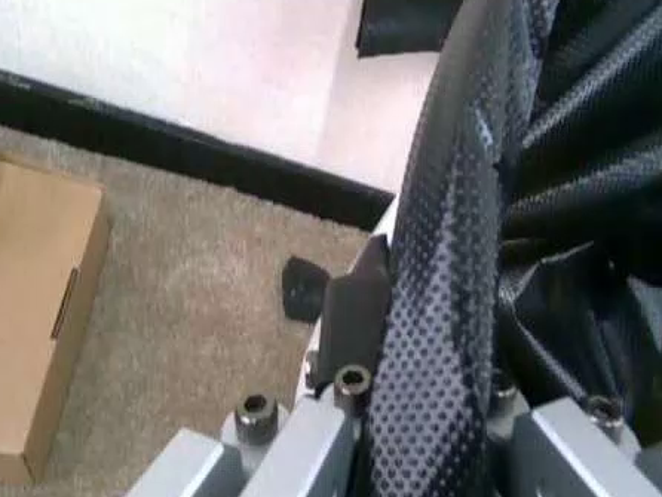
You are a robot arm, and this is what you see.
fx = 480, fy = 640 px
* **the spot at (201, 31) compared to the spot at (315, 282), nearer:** spot at (201, 31)
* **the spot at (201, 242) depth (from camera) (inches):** 20.0
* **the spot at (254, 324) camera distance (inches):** 19.2
